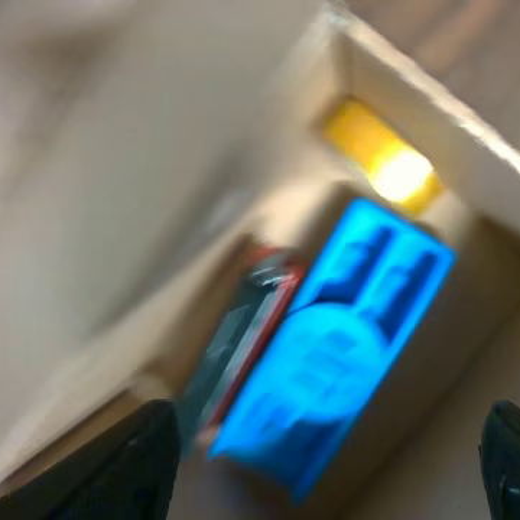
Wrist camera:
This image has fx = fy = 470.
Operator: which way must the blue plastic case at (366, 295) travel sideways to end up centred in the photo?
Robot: Left
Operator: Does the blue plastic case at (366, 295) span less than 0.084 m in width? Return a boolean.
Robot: True
